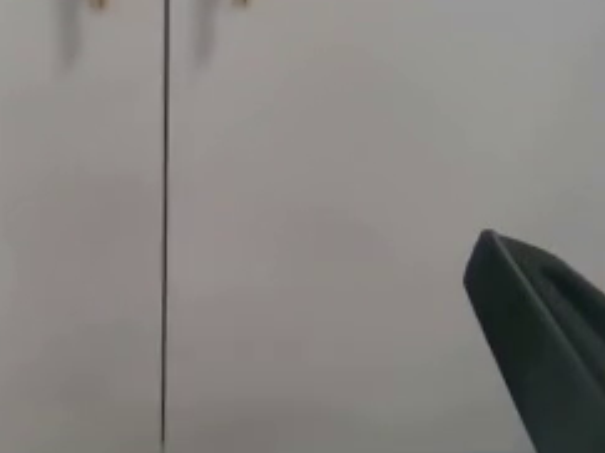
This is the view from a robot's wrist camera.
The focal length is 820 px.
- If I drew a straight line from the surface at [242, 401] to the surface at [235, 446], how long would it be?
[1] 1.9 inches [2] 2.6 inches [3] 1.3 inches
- 2
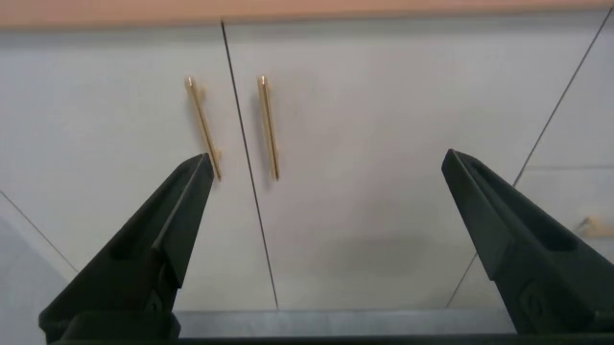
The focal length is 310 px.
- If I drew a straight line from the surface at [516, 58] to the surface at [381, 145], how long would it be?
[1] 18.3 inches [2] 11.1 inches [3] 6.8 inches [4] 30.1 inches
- 3
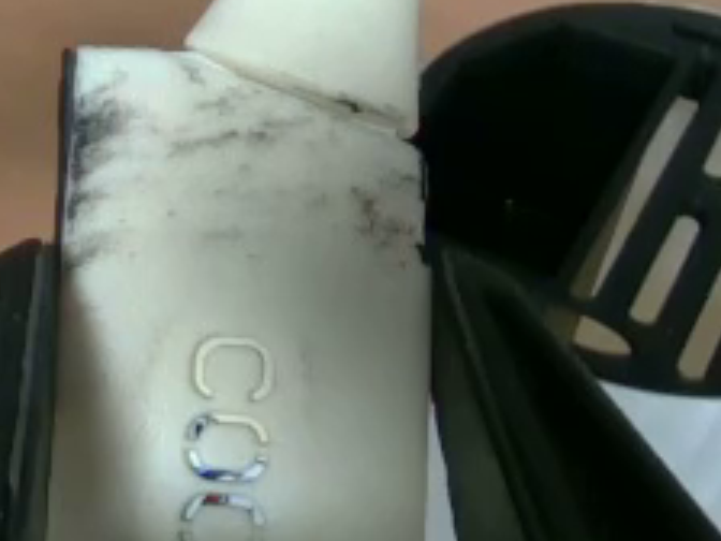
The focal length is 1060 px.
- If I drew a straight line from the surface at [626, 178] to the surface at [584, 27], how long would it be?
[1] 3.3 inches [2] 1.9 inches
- 2
